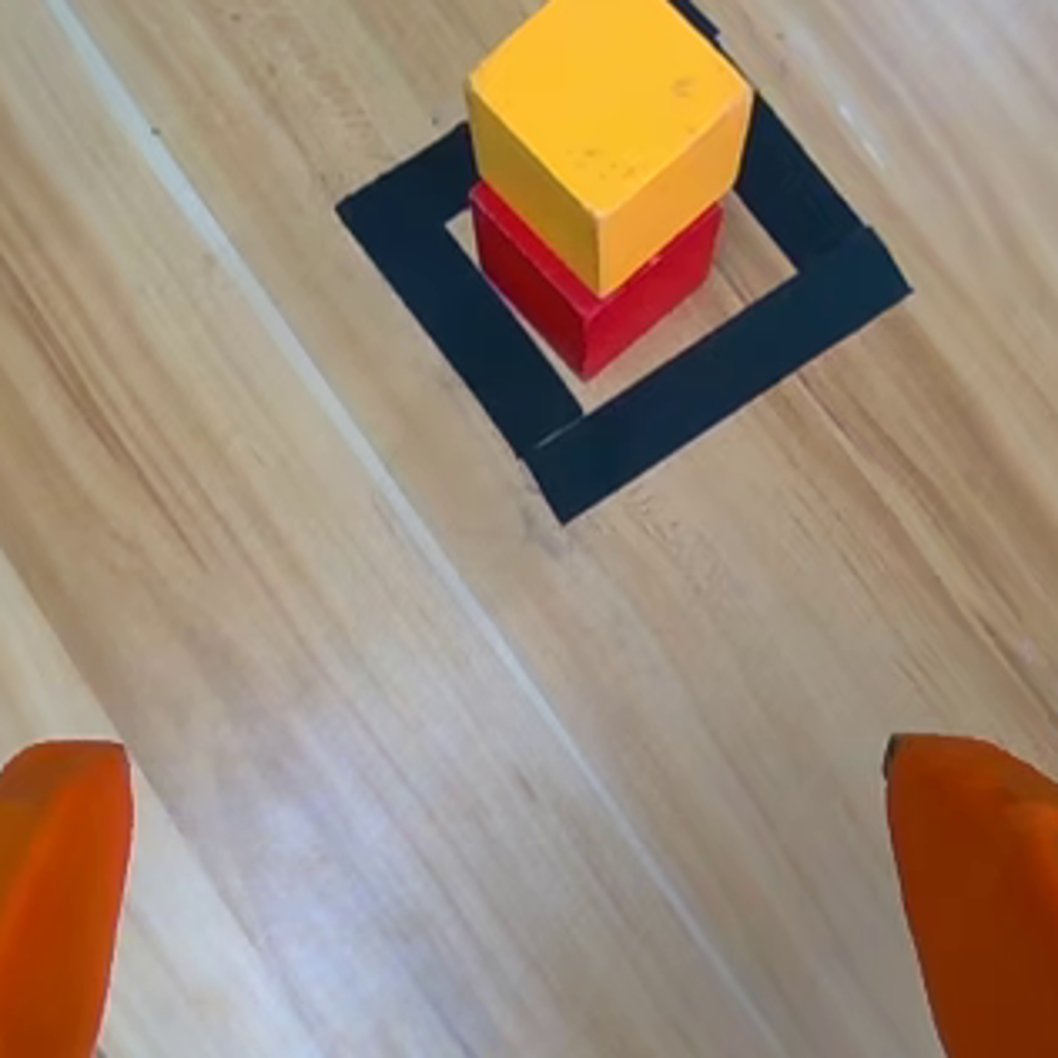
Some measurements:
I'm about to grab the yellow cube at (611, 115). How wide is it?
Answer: About 1.9 inches
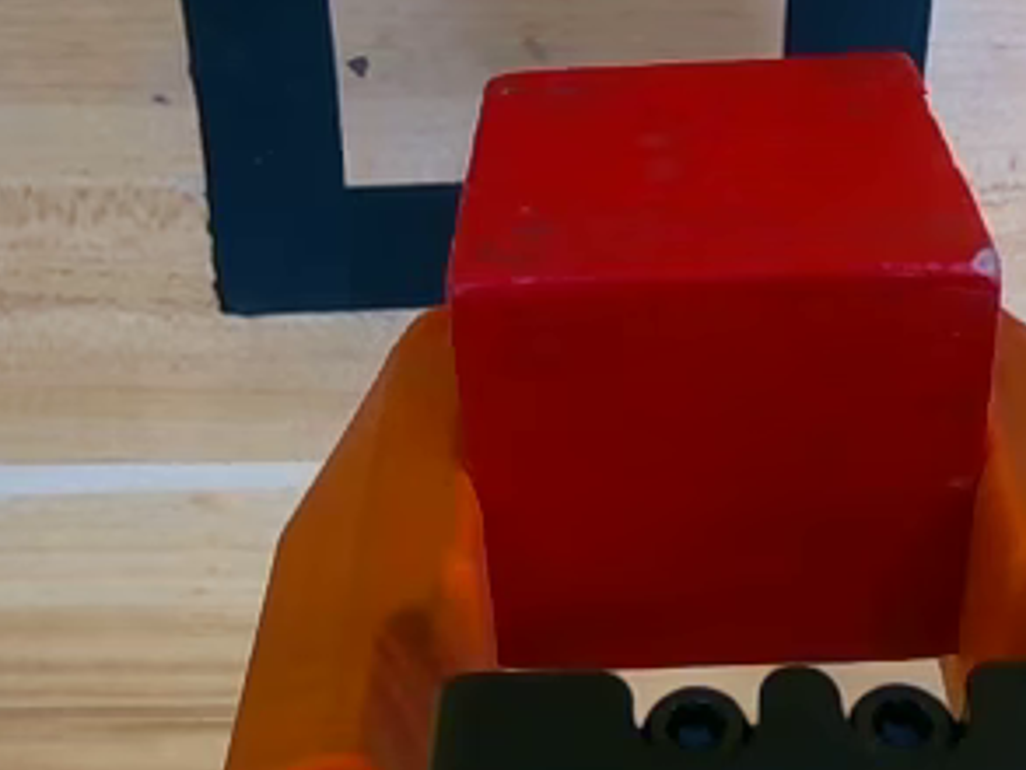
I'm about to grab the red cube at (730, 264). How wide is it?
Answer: About 1.6 inches
